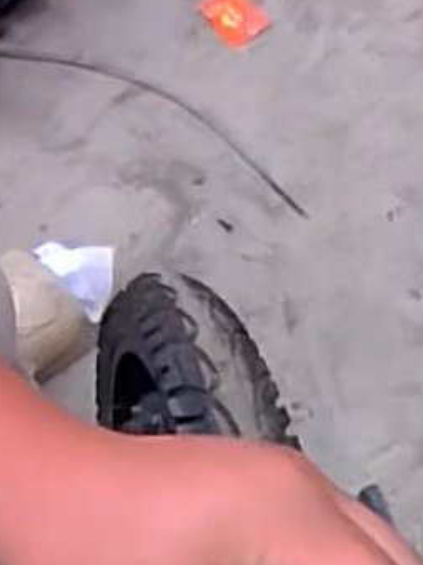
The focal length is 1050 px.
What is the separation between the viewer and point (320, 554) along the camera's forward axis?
0.917 feet

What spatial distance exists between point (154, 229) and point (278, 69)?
23.2 centimetres

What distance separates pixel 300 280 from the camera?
1013 mm

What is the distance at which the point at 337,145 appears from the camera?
3.505 feet

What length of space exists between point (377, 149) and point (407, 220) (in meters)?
0.083

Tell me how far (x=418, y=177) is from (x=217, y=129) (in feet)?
0.675

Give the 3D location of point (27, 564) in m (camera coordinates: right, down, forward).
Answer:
(-0.051, 0.077, 0.298)

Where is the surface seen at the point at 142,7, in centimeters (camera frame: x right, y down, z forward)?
(-7.5, -30.2, 112.4)

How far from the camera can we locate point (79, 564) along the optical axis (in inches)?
11.39

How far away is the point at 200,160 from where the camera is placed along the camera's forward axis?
104.3 cm

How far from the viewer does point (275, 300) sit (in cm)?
100.7

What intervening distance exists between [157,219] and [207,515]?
0.750m

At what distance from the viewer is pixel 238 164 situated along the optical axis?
3.438 ft

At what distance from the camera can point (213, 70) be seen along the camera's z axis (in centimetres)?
109.5

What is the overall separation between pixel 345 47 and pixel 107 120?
28.0cm

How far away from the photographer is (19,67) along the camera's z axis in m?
1.078

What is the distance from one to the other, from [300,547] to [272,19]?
3.058 feet

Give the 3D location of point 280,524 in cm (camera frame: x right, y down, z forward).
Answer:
(1.7, 6.1, 28.1)
